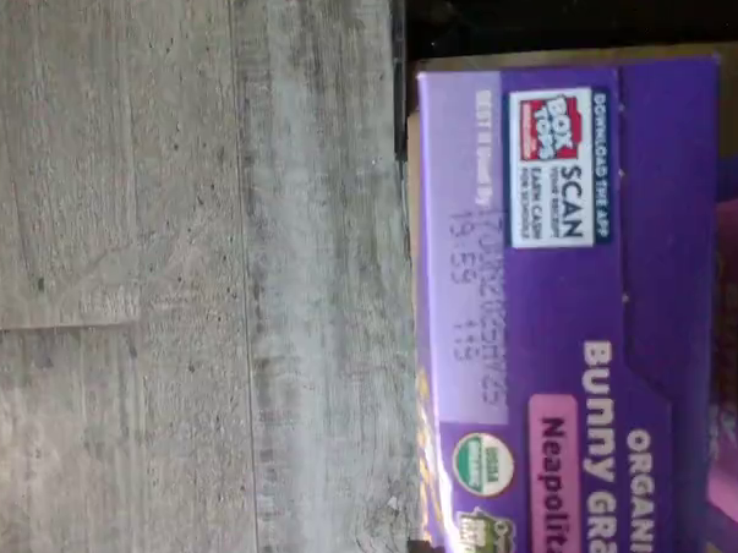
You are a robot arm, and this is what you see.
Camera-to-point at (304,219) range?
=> 15.6 inches
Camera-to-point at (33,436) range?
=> 15.7 inches
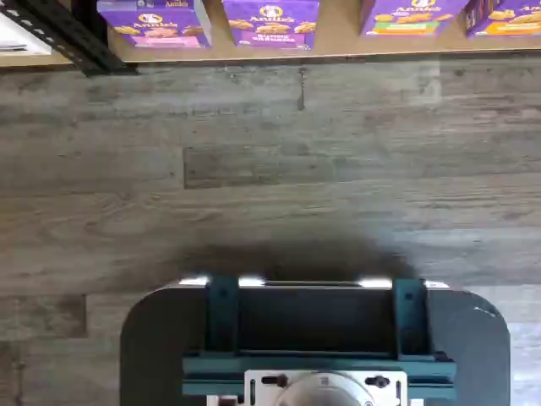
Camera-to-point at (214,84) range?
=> 39.2 inches
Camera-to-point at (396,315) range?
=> 24.3 inches
